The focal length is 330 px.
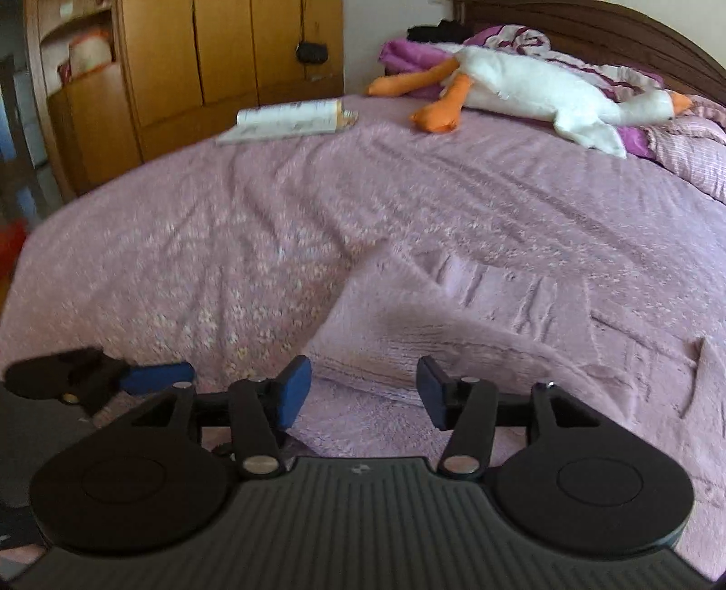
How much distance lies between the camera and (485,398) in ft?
0.27

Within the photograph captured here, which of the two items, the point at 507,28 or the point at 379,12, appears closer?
the point at 507,28

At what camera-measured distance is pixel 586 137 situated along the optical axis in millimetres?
689

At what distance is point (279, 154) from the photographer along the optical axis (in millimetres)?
537

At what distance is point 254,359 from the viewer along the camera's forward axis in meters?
0.22

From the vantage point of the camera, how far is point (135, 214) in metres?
0.39

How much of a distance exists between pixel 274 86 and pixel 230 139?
162.7 centimetres

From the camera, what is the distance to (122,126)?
129.9cm

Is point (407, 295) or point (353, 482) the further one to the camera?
point (407, 295)

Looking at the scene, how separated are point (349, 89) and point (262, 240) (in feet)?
8.19

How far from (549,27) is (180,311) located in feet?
6.63

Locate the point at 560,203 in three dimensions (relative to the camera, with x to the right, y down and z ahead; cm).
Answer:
(27.1, -11.0, 39.9)

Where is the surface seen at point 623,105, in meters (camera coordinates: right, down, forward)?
(0.841, -0.576, 0.732)

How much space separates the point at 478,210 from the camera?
38.3cm

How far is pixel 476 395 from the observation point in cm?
8.6

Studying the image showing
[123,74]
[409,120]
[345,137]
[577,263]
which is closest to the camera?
[577,263]

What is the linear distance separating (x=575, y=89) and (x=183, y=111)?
184.7cm

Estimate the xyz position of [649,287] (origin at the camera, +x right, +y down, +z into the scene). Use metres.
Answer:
(0.310, 0.004, 0.270)

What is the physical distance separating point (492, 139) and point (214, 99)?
5.561 feet

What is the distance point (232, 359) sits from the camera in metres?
0.22

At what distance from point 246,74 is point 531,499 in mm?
2241

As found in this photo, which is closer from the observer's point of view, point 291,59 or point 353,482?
point 353,482

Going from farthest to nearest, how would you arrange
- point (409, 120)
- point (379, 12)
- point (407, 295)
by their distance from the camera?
point (379, 12) → point (409, 120) → point (407, 295)
